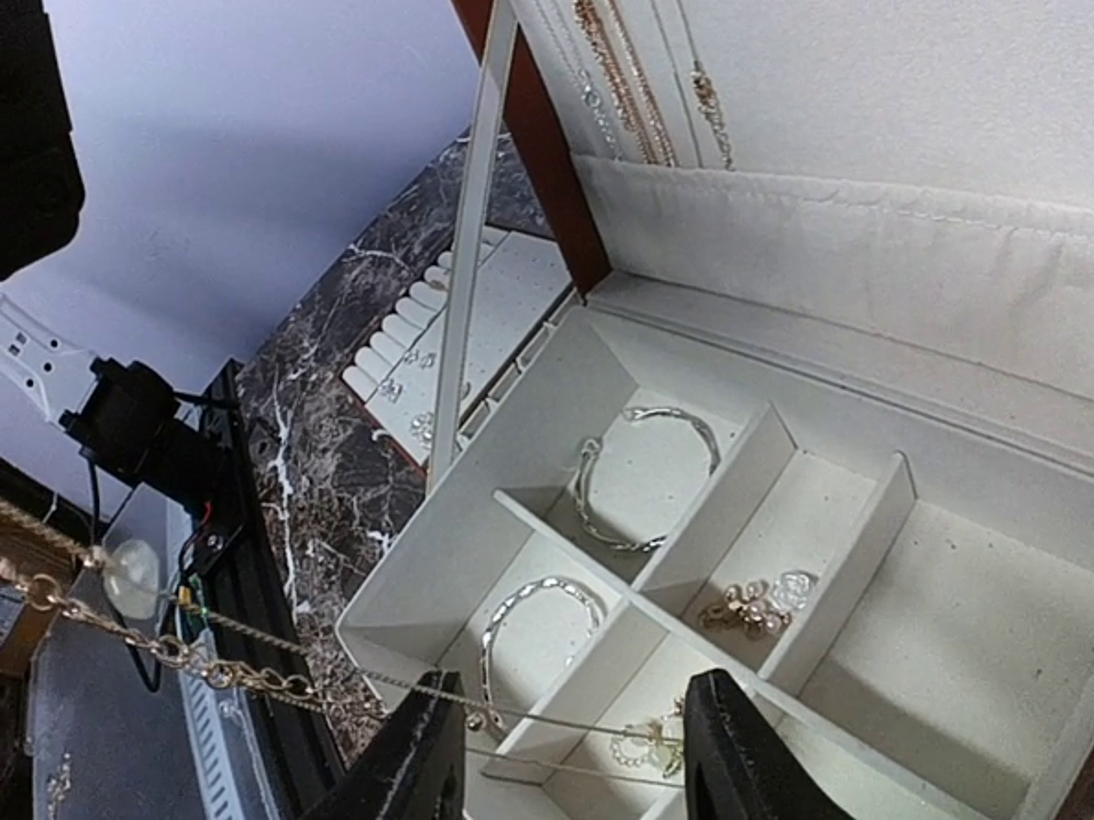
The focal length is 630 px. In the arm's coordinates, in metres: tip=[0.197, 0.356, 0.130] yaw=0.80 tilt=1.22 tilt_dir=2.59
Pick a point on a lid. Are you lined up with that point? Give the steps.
Lid: at (903, 137)
Where the gripper would land if it went straight down: (763, 753)
Offset right in the image ≈ 0.090 m
Offset up in the image ≈ 0.107 m
Image right, in the arm's axes = (cos(yaw), sin(yaw)) = (cos(0.80), sin(0.80)) = (0.697, 0.717)
Image up, in the arm's axes = (-sin(yaw), cos(yaw)) = (-0.717, 0.697)
Move = offset right * image right + offset up * image up = 0.090 * (0.697, 0.717) + 0.107 * (-0.717, 0.697) = (-0.014, 0.139) m
Target = tip + move = (0.197, 0.356) + (-0.014, 0.139) = (0.183, 0.495) m
Distance to move = sqrt((-0.014)^2 + 0.139^2) = 0.140 m
Lined up (within 0.02 m)? 0.140 >= 0.02, so no
